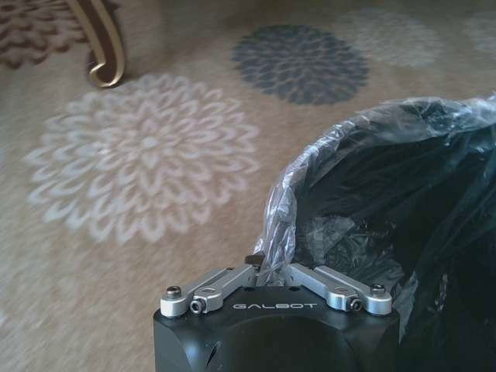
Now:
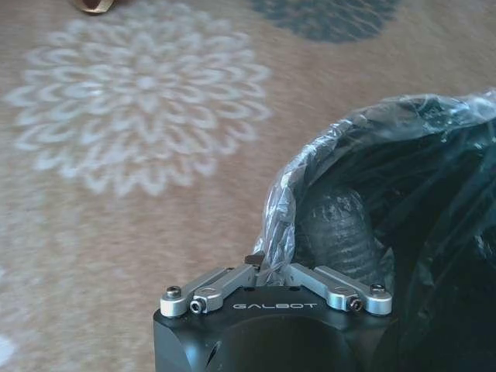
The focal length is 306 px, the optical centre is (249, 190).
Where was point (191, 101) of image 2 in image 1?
[189, 158]
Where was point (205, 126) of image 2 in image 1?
[201, 179]
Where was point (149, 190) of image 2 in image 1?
[148, 237]
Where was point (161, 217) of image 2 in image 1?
[159, 262]
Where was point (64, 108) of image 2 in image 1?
[75, 165]
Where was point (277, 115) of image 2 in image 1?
[266, 168]
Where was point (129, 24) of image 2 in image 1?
[135, 94]
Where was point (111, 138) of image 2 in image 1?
[116, 190]
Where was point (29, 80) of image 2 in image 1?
[46, 143]
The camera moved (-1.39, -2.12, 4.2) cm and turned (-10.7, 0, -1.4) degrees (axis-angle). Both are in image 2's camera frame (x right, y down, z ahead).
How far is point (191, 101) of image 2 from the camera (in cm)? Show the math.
In image 1: (189, 158)
Lens distortion: small
Without the rotation = (189, 158) rotated by (10.7, 0, 1.4) degrees = (188, 97)
Parallax in y = 97 − 101 = -4 px, too small to triangulate
Depth by eye ≈ 54.1 cm
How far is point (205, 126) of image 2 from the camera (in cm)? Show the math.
In image 1: (201, 179)
Lens distortion: small
Without the rotation = (201, 179) rotated by (10.7, 0, 1.4) degrees = (201, 119)
Parallax in y = 119 − 126 = -7 px, too small to triangulate
Depth by eye ≈ 52.3 cm
